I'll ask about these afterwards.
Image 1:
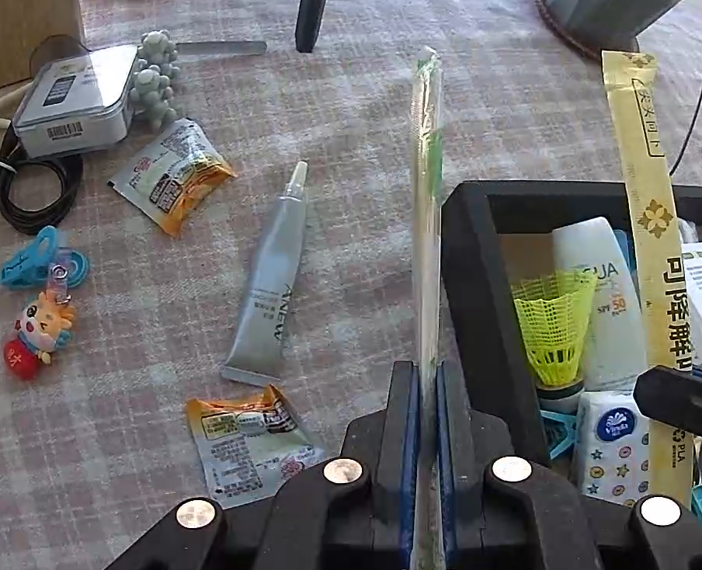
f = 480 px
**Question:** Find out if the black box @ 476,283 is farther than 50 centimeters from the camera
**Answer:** No

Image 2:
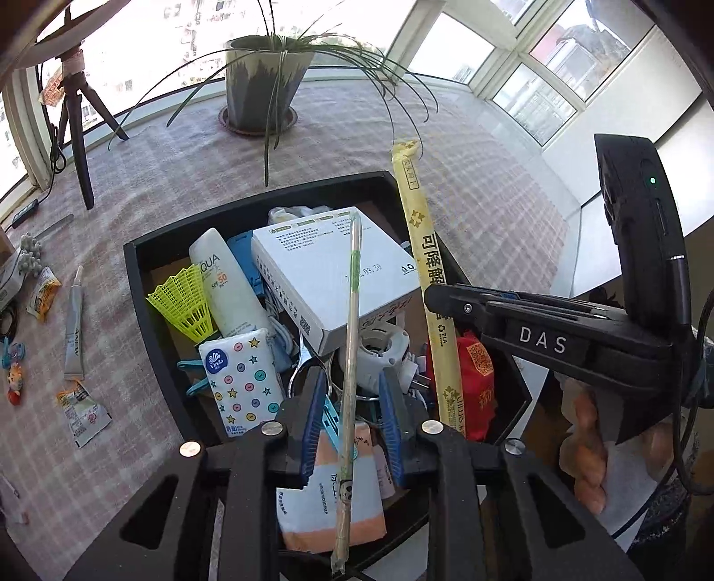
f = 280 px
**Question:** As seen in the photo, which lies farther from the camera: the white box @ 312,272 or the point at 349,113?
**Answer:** The point at 349,113

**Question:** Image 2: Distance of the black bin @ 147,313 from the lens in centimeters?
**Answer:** 17.4 centimeters

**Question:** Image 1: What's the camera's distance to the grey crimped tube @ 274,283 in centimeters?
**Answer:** 24.1 centimeters

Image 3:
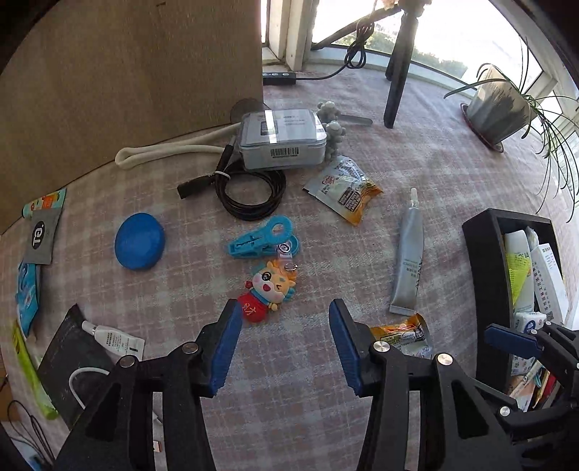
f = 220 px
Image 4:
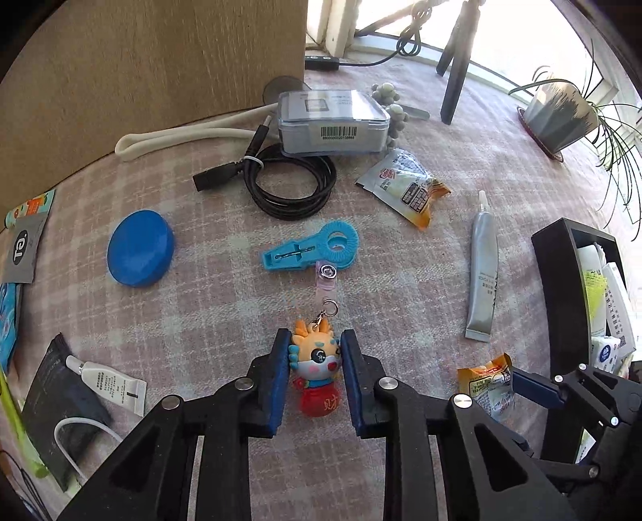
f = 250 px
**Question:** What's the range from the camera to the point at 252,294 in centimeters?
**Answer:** 13.5 centimeters

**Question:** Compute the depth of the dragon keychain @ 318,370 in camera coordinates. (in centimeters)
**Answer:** 10.4 centimeters

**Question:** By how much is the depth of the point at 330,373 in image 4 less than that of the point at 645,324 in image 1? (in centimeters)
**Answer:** 4.0 centimeters

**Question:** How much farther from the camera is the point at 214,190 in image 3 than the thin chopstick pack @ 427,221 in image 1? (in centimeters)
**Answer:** 6.1 centimeters

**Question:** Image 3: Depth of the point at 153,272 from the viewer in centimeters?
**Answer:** 16.1 centimeters

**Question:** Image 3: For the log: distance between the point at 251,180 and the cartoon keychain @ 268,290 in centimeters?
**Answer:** 10.0 centimeters

